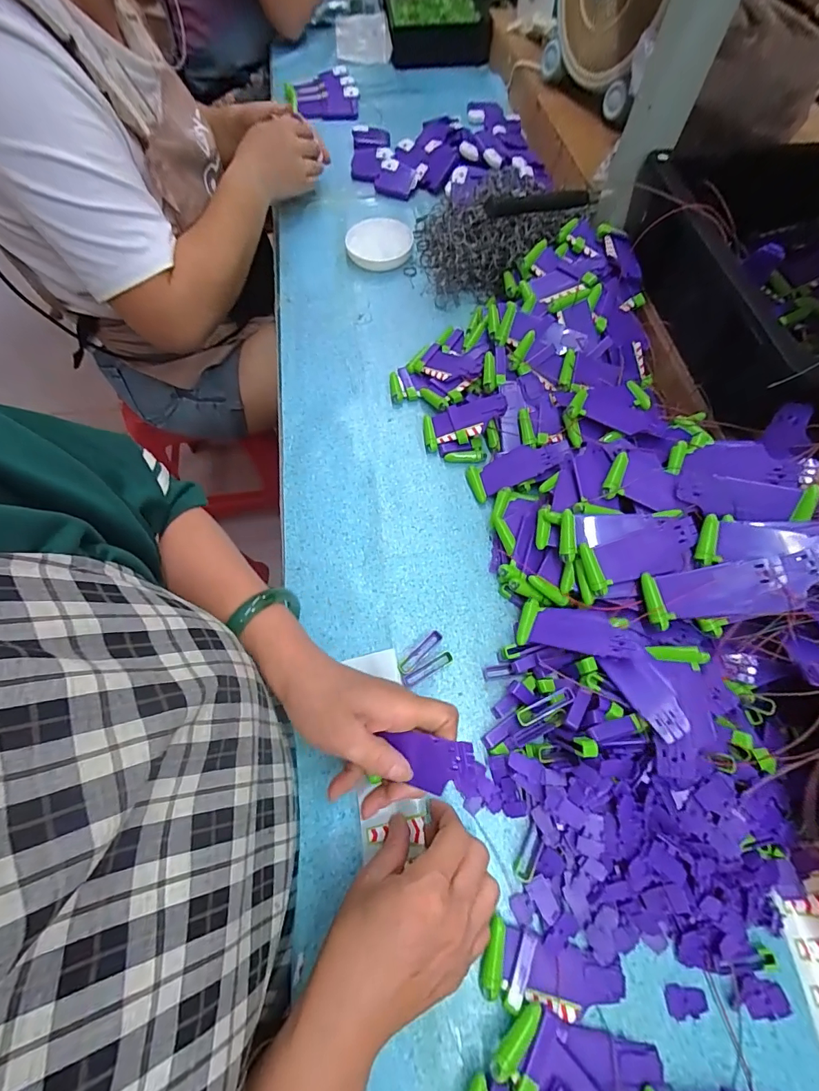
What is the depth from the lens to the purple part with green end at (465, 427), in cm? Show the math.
Edges: (424, 441), (506, 405)
Real span parallel to the image plane ≈ 9.4 cm
Apparent span = sqrt((506 - 424)^2 + (441 - 405)^2) = 90 px
Focal length ≈ 430 px
Distance = focal length * real span / apparent span = 430 * 9.4 / 90 = 44.9 cm
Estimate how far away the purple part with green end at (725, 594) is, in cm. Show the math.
Edges: (644, 602), (786, 584)
Real span parallel to the image plane ≈ 10.6 cm
Apparent span = sqrt((786 - 644)^2 + (602 - 584)^2) = 143 px
Distance = focal length * real span / apparent span = 430 * 10.6 / 143 = 31.9 cm
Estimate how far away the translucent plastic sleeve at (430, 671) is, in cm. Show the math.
Edges: (404, 685), (451, 654)
Real span parallel to the image plane ≈ 4.9 cm
Apparent span = sqrt((451 - 404)^2 + (685 - 654)^2) = 56 px
Distance = focal length * real span / apparent span = 430 * 4.9 / 56 = 37.6 cm
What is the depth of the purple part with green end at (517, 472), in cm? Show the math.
Edges: (470, 488), (569, 447)
Real span parallel to the image plane ≈ 10.7 cm
Apparent span = sqrt((569 - 470)^2 + (488 - 447)^2) = 107 px
Distance = focal length * real span / apparent span = 430 * 10.7 / 107 = 43.0 cm
